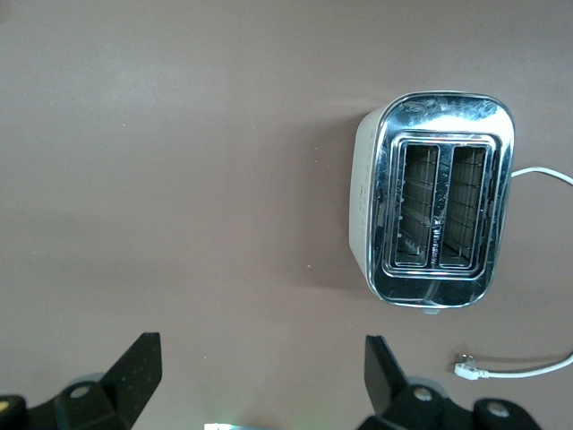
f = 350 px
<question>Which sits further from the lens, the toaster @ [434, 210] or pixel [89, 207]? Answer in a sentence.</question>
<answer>Of pixel [89, 207] and the toaster @ [434, 210], the more remote from the camera is pixel [89, 207].</answer>
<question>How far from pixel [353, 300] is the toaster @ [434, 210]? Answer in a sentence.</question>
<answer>The real-world distance between the toaster @ [434, 210] and pixel [353, 300] is approximately 26.1 cm.</answer>
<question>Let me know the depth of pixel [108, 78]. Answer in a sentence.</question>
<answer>Judging by eye, pixel [108, 78] is 54.4 cm from the camera.</answer>
